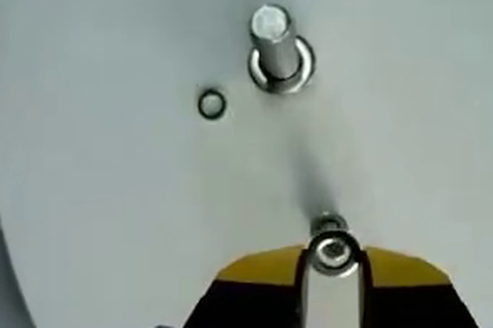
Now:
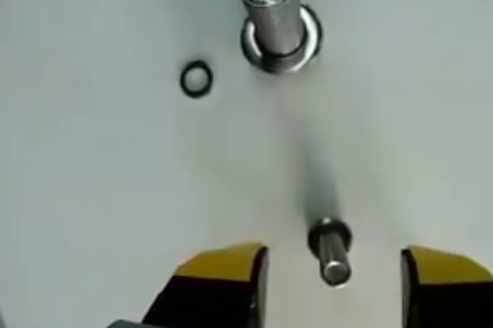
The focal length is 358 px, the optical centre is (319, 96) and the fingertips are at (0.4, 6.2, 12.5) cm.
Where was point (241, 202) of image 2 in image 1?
[257, 211]
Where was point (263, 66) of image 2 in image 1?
[268, 89]
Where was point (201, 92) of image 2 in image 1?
[215, 115]
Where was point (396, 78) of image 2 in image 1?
[381, 88]
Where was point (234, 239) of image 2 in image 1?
[270, 245]
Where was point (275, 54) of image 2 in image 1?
[278, 78]
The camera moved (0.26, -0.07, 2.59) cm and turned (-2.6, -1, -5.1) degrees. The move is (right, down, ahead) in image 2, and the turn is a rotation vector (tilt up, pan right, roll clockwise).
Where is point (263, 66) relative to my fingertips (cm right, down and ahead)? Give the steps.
Same point in image 1: (268, 89)
Lens distortion: small
With the camera's turn undone = (268, 89) rotated by (2.6, 1, 5.1) degrees = (276, 69)
Disparity in x = 276 - 263 = 13 px
Pixels from centre = 276 - 319 = -43 px
Depth = (focal length × move right - pixels from centre × move ahead) / disparity = (358 × 0.26 - (-43) × 2.59) / 13 = (93.08 - (-111.37)) / 13 = 204.45 / 13 = 15.7 cm
Right of the camera = (x - centre x) × depth / focal length = (263 - 319) × 15.7 / 358 = -2.5 cm
Down from the camera = (y - centre y) × depth / focal length = (66 - 96) × 15.7 / 358 = -1.3 cm
Offset = (right, down, depth) - fingertips = (-2.5, -1.3, 15.7) - (0.4, 6.2, 12.5) = (-2.9, -7.5, 3.2) cm
Between the fingers? no
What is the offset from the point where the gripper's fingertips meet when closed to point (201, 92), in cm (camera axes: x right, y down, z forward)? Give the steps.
Same point in image 1: (215, 115)
Lens distortion: too large to triangulate
Depth ≈ 16.7 cm
Right of the camera ≈ -5.7 cm
Down from the camera ≈ -0.2 cm
Offset = (right, down, depth) - fingertips = (-5.7, -0.2, 16.7) - (0.4, 6.2, 12.5) = (-6.1, -6.4, 4.2) cm
Between the fingers? no
